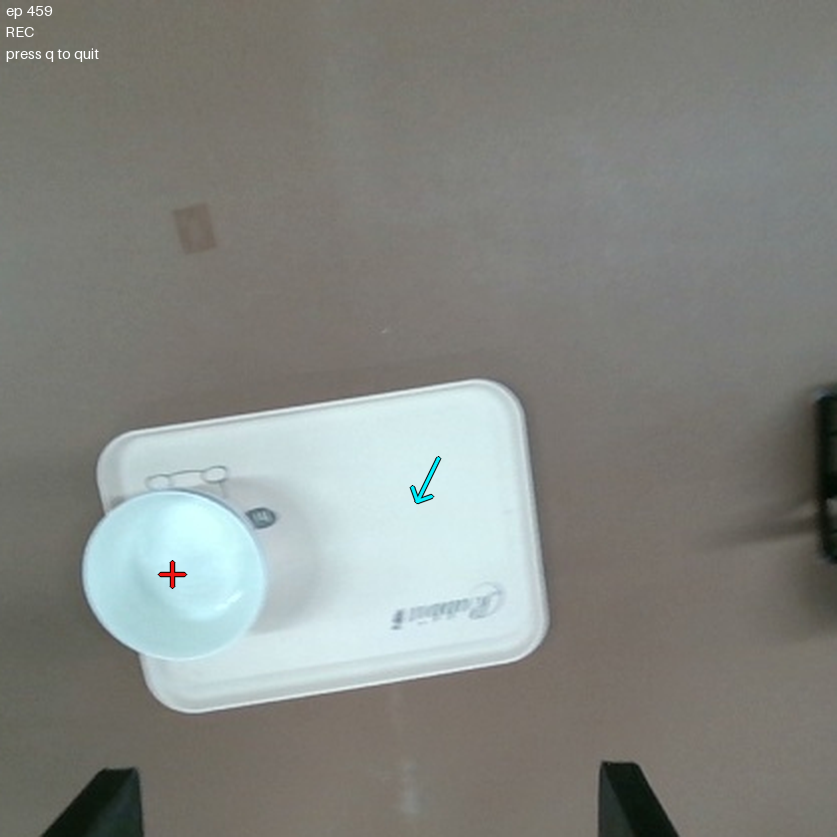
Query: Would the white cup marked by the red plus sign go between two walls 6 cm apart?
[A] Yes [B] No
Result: B
